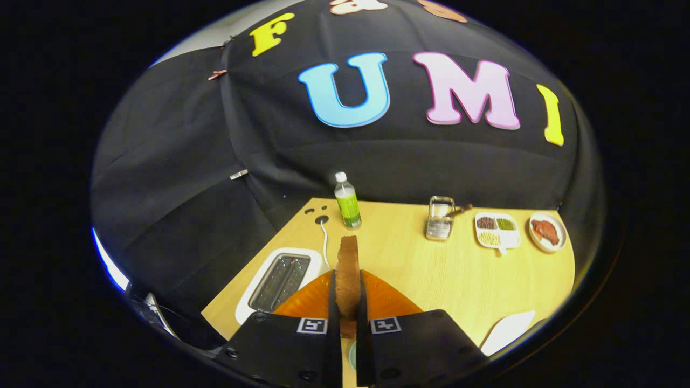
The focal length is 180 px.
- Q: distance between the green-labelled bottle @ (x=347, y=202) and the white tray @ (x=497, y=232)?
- 19.0 in
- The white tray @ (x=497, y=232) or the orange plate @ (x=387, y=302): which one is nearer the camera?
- the orange plate
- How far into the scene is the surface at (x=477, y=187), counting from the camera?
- 20.7 in
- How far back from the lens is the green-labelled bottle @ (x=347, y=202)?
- 20.8 in
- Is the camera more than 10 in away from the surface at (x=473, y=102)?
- yep
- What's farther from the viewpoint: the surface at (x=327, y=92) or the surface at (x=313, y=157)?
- the surface at (x=313, y=157)
